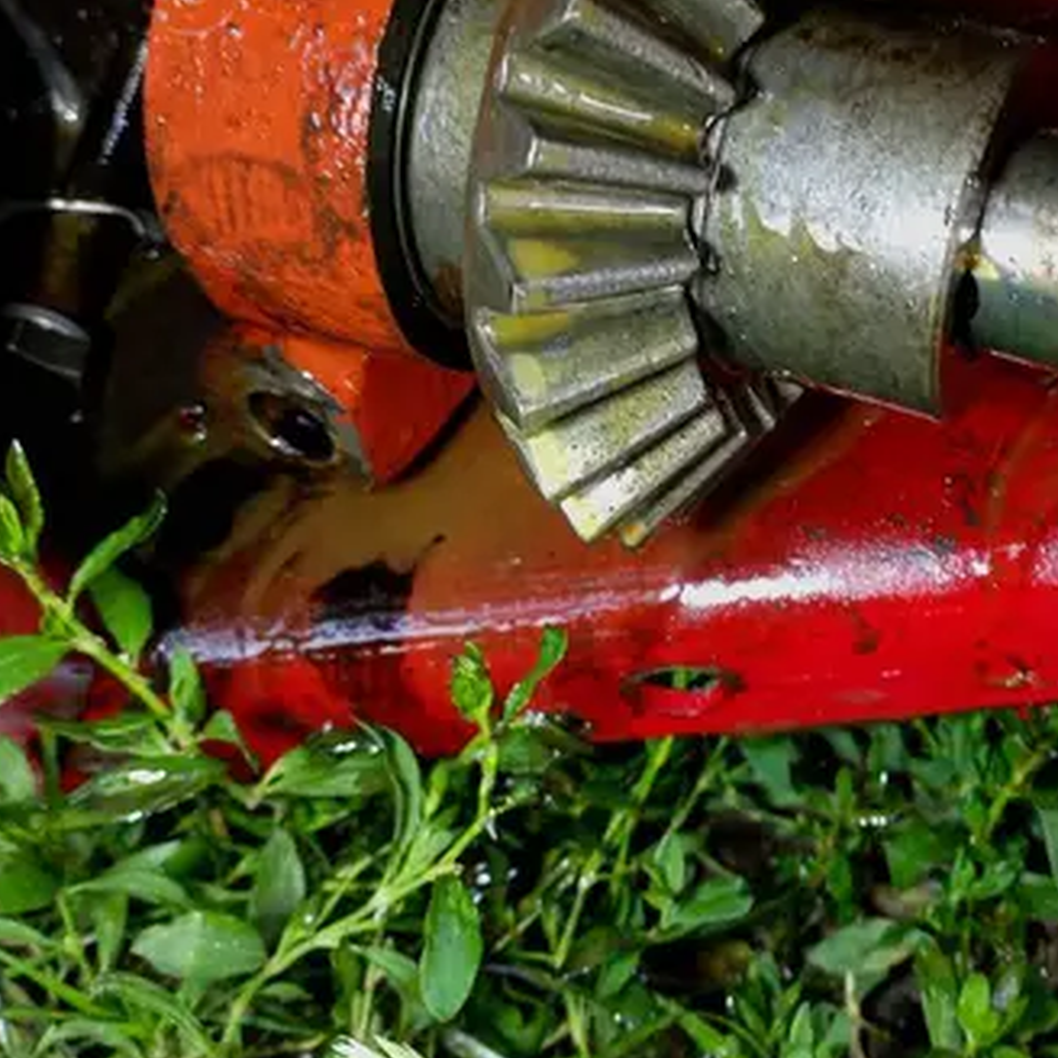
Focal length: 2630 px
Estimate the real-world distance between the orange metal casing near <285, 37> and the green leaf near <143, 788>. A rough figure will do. About 12 cm.
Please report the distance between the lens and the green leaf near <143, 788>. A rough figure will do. About 42 cm.
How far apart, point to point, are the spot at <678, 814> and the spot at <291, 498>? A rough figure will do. About 9 cm.
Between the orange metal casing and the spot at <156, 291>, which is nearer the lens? The orange metal casing.
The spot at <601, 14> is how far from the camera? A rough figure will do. About 37 cm.
